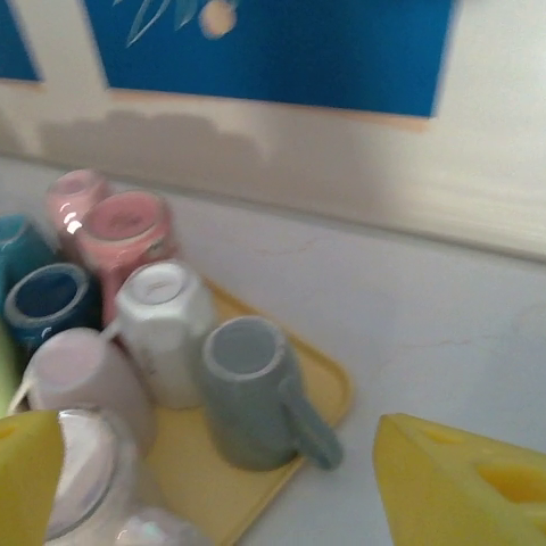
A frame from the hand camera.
Question: On which side of the handle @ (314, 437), right or left as the camera sees it, should a brace go so it doesn't tip when the gripper pushes it sideways?
Answer: right

Question: Is the handle in the direction the gripper goes when it moves left in the camera image?
Answer: no

